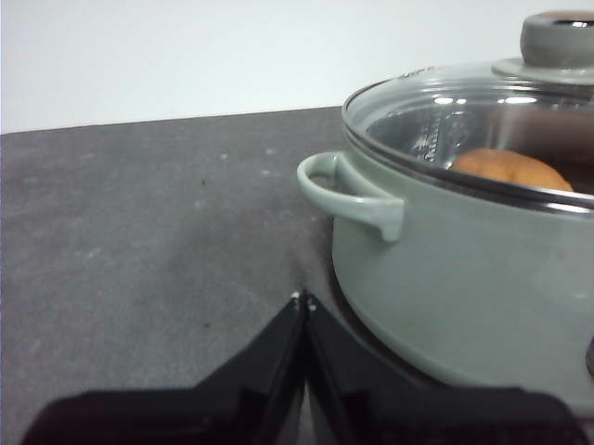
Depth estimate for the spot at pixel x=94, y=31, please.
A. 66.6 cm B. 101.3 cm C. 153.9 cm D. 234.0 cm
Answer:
A
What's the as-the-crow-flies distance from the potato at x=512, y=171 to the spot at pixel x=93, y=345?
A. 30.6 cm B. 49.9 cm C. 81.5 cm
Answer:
A
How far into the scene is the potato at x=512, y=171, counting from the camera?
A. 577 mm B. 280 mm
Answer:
B
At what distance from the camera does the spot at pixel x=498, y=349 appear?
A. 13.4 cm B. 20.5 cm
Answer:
B
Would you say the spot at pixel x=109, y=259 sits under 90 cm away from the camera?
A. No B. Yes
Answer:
B
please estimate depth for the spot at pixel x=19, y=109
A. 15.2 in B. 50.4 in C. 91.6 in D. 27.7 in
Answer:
D
